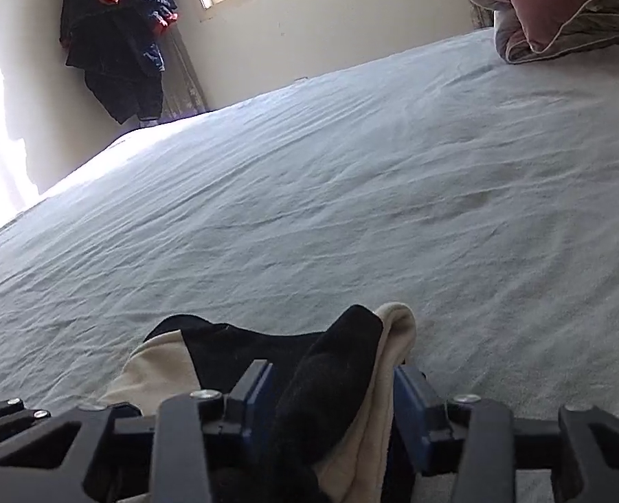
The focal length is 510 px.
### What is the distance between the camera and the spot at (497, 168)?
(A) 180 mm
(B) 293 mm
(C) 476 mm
(C)

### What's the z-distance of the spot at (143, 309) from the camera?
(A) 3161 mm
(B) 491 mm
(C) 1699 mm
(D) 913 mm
(B)

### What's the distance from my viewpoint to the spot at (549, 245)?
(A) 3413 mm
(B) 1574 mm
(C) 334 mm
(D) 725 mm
(C)

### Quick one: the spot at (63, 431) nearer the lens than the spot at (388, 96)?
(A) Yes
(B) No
(A)

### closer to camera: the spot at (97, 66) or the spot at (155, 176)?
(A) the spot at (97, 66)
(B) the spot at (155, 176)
(B)

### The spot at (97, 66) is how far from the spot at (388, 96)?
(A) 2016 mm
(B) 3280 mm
(A)

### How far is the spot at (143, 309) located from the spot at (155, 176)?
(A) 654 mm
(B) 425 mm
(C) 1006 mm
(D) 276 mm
(A)

